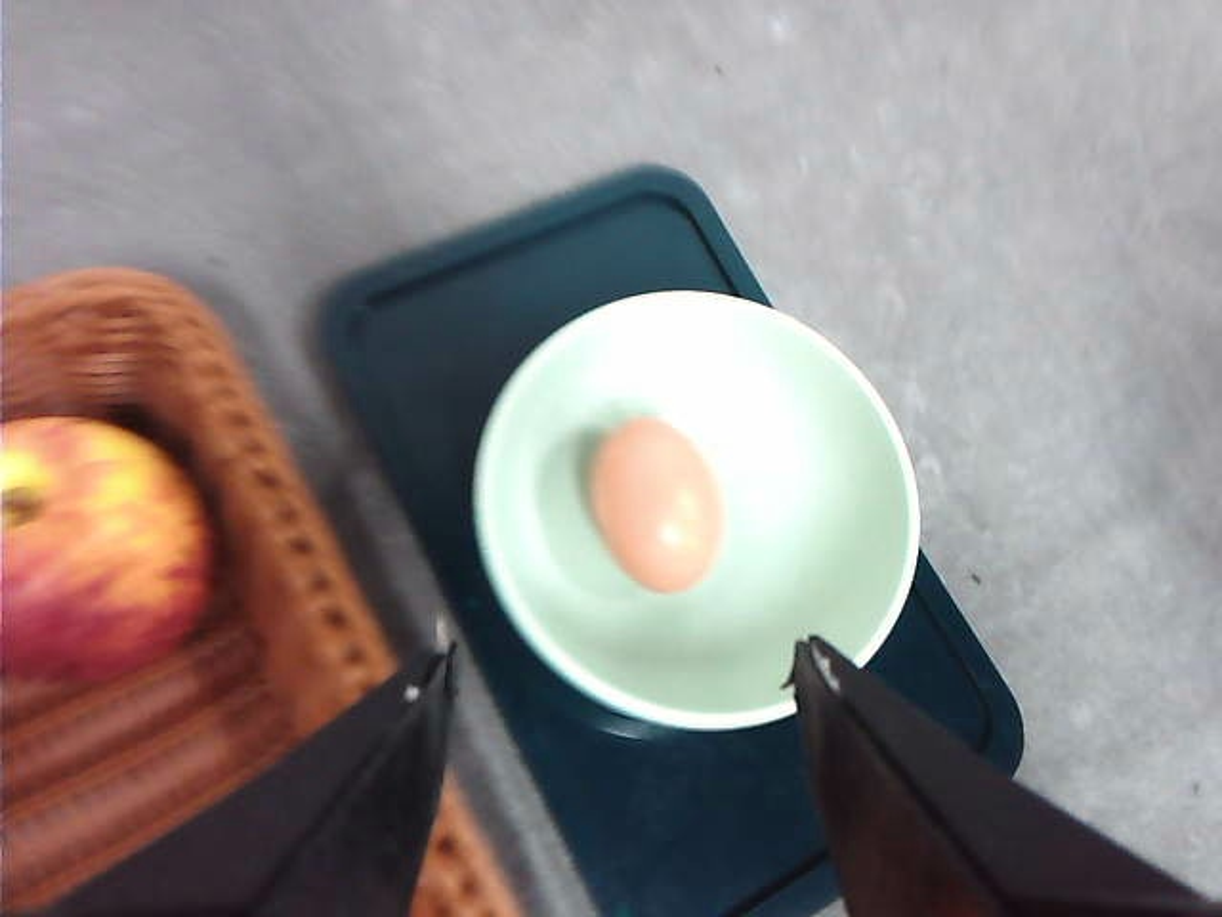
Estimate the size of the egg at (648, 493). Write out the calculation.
Real size ≈ 6.2 cm
Edge pixels: (610, 435), (704, 576)
Size in the image = √((704 − 610)² + (576 − 435)²) = 169 px
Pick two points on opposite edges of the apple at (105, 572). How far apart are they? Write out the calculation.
Real size ≈ 7.0 cm
Edge pixels: (105, 423), (105, 677)
Size in the image = 677 − 423 = 254 px
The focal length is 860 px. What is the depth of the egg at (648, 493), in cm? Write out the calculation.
Distance = focal length × real size / size in the image = 860 × 6.2 / 169 = 31.6 cm
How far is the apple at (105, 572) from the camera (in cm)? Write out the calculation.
Distance = focal length × real size / size in the image = 860 × 7.0 / 254 = 23.7 cm
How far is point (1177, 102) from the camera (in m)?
0.431
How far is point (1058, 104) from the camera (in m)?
0.418
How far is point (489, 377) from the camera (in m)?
0.332
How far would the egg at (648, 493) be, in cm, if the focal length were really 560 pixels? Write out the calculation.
Distance = focal length × real size / size in the image = 560 × 6.2 / 169 = 20.5 cm
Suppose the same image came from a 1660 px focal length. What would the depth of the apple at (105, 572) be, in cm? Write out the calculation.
Distance = focal length × real size / size in the image = 1660 × 7.0 / 254 = 45.7 cm
